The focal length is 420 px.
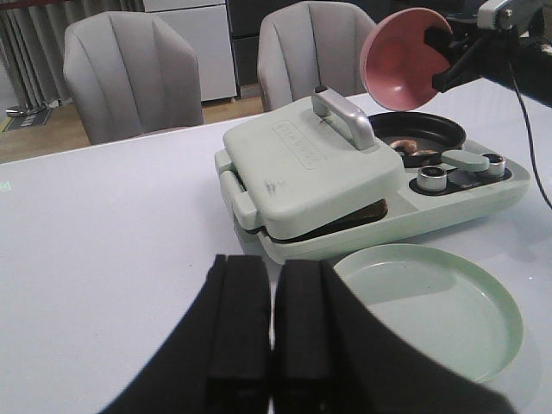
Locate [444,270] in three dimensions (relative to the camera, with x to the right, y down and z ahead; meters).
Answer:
(0.182, 0.090, 0.463)

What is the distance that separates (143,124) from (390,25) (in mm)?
1379

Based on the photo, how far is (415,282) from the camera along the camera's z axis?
1.489ft

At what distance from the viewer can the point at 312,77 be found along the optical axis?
1.467m

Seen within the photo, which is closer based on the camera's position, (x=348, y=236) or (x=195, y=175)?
(x=348, y=236)

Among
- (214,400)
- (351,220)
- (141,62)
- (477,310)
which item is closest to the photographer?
(214,400)

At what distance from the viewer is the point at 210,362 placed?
0.071 meters

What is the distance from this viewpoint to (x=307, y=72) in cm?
145.4

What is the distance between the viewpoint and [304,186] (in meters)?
0.452

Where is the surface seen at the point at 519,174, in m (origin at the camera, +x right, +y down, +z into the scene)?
(0.300, -0.016, 0.528)

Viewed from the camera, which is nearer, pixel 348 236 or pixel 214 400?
pixel 214 400

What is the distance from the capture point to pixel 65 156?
845 millimetres

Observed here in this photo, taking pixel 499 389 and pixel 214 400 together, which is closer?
pixel 214 400

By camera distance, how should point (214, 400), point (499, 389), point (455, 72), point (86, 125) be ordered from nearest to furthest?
point (214, 400)
point (499, 389)
point (455, 72)
point (86, 125)

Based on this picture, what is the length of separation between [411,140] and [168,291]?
1.366 ft

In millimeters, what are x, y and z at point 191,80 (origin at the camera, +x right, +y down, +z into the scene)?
(-338, -423, 1676)

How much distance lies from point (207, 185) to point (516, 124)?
58.8 cm

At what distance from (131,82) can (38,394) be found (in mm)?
1473

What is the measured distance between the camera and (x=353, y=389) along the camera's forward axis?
66 millimetres

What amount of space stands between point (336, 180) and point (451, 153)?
16.9 centimetres

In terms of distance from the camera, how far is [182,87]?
1693 millimetres

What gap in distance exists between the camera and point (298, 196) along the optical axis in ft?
1.448

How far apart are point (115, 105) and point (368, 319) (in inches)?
67.65
